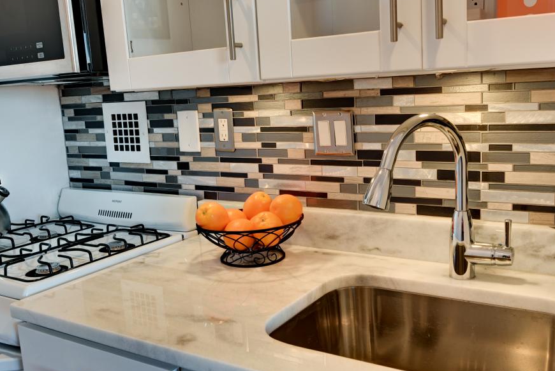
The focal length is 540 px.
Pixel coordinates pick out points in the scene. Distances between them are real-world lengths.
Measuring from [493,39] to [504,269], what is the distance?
1.79 feet

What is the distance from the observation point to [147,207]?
1770mm

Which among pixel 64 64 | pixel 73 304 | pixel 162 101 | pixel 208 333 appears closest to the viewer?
pixel 208 333

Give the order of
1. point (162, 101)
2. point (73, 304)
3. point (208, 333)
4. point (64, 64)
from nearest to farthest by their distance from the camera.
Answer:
point (208, 333) < point (73, 304) < point (64, 64) < point (162, 101)

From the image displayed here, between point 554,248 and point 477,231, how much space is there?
161mm

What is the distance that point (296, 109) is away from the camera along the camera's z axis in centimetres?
148

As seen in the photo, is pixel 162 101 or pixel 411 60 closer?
pixel 411 60

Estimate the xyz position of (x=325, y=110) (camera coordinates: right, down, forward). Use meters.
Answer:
(0.13, -0.20, 1.43)

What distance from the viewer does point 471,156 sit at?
1.24m

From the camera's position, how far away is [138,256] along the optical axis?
1507 millimetres

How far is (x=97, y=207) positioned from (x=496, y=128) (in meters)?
1.35

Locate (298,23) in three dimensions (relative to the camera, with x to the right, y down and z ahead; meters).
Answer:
(0.05, -0.35, 1.15)

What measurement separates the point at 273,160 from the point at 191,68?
1.24 feet

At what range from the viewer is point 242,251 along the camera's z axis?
136cm

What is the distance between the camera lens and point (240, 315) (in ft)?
3.46

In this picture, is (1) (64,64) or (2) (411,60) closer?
(2) (411,60)

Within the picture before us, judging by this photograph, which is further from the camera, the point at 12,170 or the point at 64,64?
the point at 12,170

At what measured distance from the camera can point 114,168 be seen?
1944 mm

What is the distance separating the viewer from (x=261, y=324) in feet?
3.32

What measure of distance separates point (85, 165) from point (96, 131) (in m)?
0.16

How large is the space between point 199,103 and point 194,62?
1.22ft

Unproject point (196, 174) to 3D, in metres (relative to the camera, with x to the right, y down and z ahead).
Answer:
(-0.26, -0.03, 1.74)

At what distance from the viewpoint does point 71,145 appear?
2.06 m
